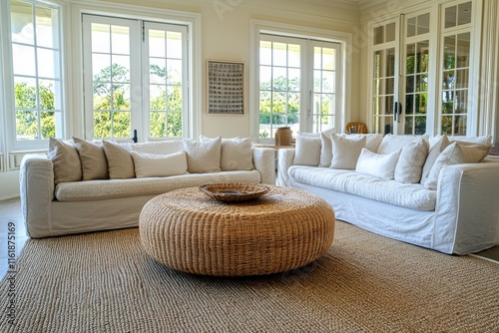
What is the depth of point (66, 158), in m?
3.336
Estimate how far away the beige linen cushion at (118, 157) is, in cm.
359.4
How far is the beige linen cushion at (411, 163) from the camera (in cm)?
325.6
